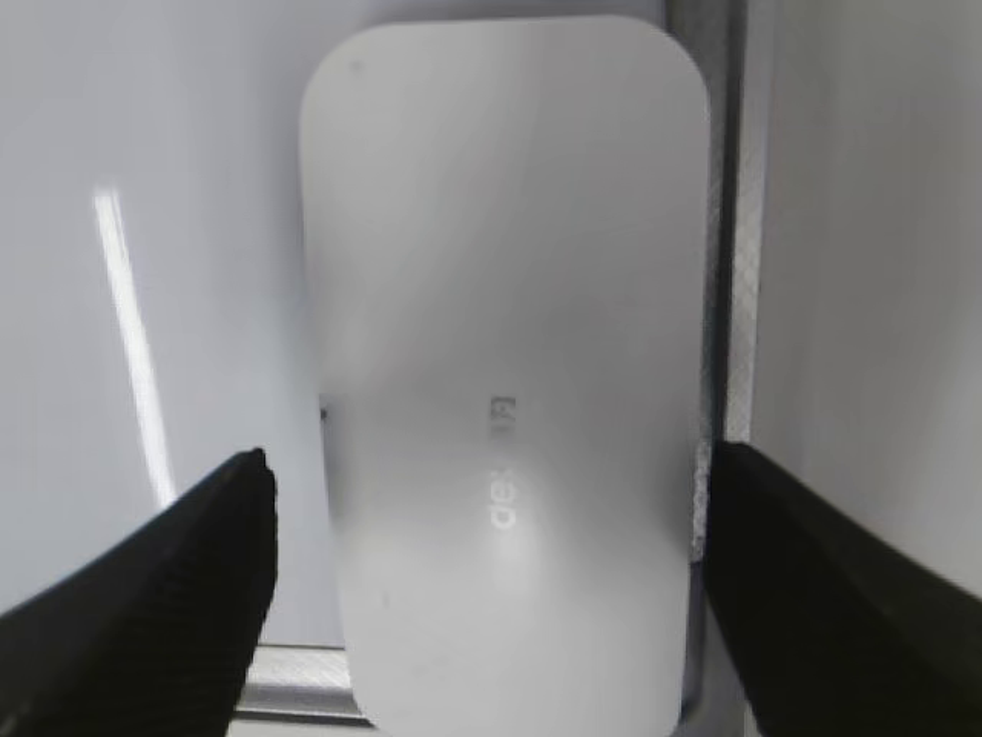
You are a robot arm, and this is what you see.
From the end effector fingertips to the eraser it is 2.4 cm.
